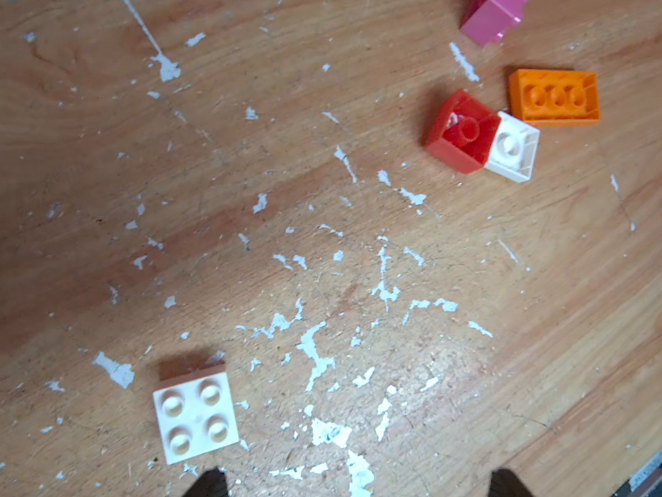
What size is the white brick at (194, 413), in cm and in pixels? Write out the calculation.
Physical size: about 3.4 cm
Edges: (184, 376), (206, 452)
Size in pixels = sqrt((206 - 184)^2 + (452 - 376)^2) = 79 px
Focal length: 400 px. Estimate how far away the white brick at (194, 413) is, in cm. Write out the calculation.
Distance = focal length * physical size / size in pixels = 400 * 3.4 / 79 = 17.2 cm
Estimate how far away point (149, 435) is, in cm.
19.3
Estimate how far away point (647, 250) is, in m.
0.30
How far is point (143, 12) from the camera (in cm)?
19.8
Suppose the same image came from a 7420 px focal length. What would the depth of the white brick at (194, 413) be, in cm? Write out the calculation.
Distance = focal length * physical size / size in pixels = 7420 * 3.4 / 79 = 319.3 cm
